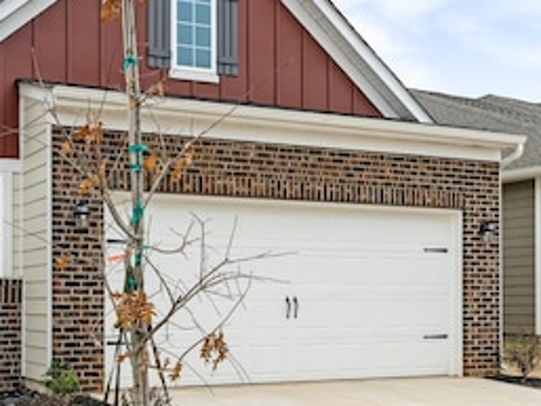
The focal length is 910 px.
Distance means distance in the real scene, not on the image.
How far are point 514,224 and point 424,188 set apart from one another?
21.2 feet

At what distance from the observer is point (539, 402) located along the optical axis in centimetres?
950

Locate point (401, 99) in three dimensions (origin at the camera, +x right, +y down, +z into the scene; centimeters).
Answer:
(177, -139, 1289)

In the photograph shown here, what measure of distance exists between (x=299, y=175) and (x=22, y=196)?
3164 mm

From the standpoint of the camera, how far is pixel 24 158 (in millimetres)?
10137

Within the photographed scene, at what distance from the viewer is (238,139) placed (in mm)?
10242

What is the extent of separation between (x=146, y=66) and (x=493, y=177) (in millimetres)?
4606

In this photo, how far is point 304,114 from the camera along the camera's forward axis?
34.4 ft

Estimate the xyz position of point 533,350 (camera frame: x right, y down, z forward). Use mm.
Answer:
(3319, 1880, 11643)

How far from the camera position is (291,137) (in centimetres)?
1054

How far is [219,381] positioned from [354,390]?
1496 millimetres

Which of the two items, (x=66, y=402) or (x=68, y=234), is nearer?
(x=66, y=402)

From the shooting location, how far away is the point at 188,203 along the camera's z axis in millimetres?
10051

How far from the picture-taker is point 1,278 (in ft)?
32.0

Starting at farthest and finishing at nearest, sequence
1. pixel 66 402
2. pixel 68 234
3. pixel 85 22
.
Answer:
pixel 85 22 > pixel 68 234 > pixel 66 402

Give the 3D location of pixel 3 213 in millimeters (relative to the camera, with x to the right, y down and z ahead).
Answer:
(-2994, 112, 9991)

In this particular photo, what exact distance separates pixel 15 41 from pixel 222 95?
2.60 m

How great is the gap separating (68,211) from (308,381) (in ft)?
11.3

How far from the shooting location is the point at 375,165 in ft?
36.3

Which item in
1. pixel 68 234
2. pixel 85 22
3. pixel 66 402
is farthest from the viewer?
pixel 85 22

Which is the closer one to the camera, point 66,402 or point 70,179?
point 66,402

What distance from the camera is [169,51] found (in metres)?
11.3
